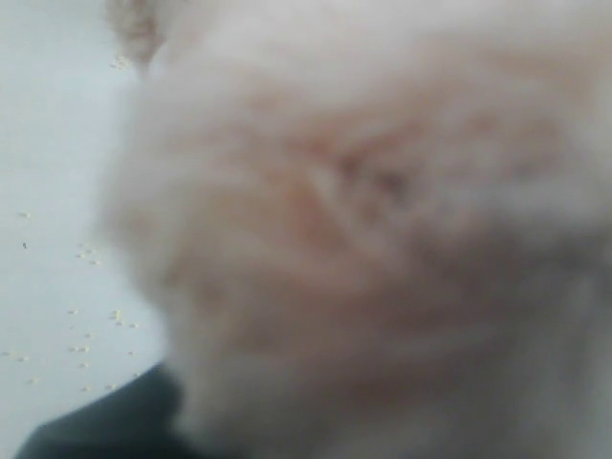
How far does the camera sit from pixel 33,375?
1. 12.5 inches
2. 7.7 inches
2
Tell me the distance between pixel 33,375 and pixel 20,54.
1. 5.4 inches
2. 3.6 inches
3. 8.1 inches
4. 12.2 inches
1
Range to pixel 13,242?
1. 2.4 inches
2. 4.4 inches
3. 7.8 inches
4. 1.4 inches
3
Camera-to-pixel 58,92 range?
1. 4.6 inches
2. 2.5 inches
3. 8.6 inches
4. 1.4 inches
3
